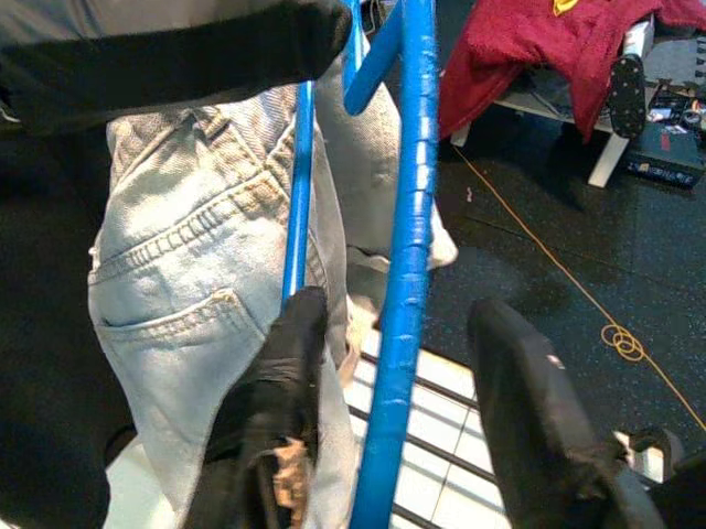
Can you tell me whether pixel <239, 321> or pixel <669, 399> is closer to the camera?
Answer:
pixel <239, 321>
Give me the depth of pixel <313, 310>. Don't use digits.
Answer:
ninety-seven millimetres
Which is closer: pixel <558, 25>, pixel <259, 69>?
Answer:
pixel <259, 69>
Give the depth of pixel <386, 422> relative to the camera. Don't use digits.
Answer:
sixty-eight millimetres
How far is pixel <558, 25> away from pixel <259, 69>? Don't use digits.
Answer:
one thousand two hundred three millimetres
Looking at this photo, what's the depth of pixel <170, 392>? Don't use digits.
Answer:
two hundred twenty-eight millimetres
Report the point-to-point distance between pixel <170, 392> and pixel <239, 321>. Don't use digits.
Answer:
sixty-six millimetres
